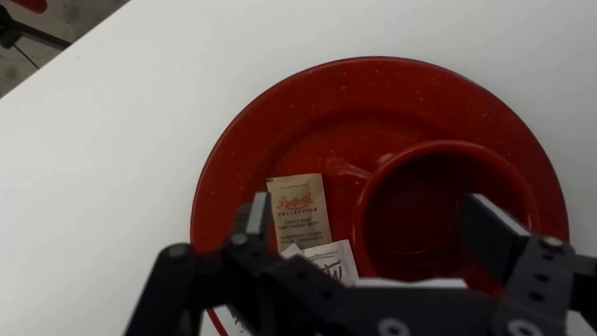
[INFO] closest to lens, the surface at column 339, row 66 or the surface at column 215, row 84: the surface at column 339, row 66
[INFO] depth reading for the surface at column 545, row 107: 247 mm
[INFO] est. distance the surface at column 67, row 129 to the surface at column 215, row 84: 133 mm
